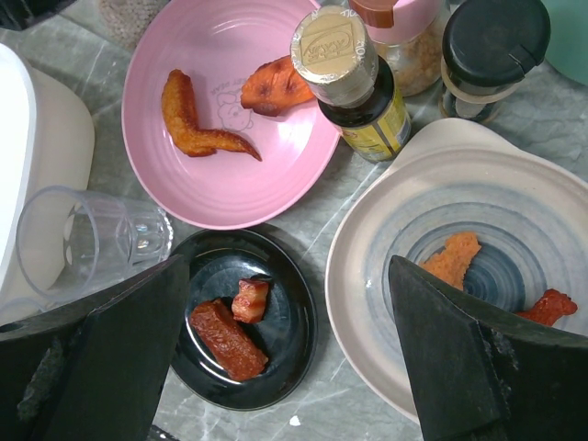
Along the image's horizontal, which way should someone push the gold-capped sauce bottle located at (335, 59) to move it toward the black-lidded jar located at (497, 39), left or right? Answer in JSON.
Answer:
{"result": "right"}
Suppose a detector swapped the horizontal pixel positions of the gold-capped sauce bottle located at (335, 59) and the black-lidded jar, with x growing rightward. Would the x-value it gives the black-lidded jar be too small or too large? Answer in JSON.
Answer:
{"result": "too small"}
